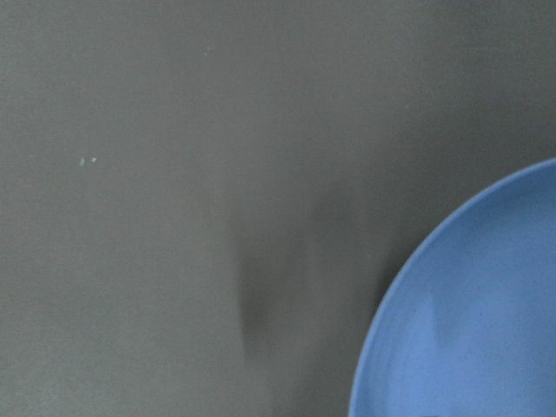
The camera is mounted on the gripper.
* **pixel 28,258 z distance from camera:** 17.1 centimeters
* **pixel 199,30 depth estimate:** 17.6 centimeters
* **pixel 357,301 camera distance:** 18.3 centimeters
